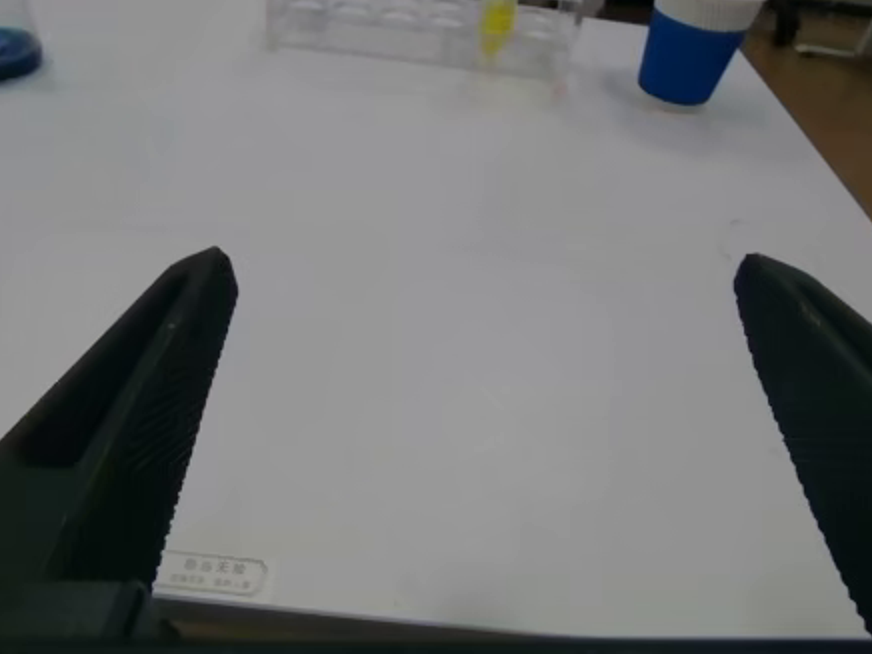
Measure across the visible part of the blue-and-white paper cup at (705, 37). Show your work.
Actual size ≈ 6.4 cm
Endpoints: (651, 26), (739, 44)
Apparent size = √((739 − 651)² + (44 − 26)²) = 90 px
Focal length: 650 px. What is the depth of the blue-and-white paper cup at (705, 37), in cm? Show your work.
Depth = focal length × actual size ÷ apparent size = 650 × 6.4 ÷ 90 = 46.2 cm
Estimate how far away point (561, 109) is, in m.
0.49
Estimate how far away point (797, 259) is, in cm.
38.7
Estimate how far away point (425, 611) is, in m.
0.22
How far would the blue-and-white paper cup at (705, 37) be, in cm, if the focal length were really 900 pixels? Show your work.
Depth = focal length × actual size ÷ apparent size = 900 × 6.4 ÷ 90 = 64.0 cm
